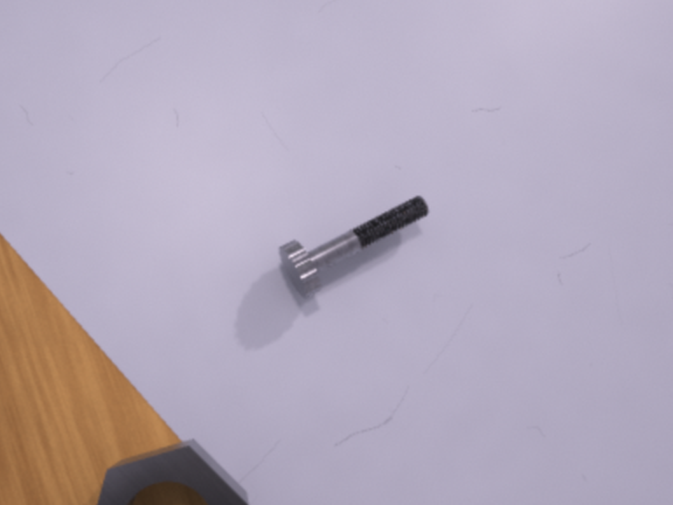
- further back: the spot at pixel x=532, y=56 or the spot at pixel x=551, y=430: The spot at pixel x=532, y=56
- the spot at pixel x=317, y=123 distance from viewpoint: 15.8 cm
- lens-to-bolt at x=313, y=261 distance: 13.8 cm
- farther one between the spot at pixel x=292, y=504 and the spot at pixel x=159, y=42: The spot at pixel x=159, y=42
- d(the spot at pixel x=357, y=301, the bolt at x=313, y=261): 1.8 cm
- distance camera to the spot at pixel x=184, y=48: 15.6 cm
